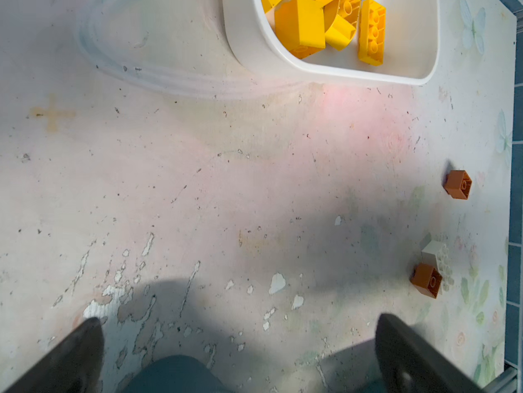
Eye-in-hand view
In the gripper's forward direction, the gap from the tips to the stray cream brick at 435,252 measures 0.24 metres.
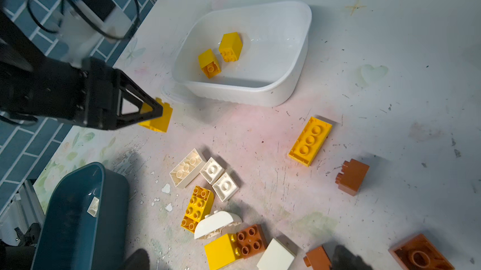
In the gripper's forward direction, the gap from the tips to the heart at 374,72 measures 0.23 metres.
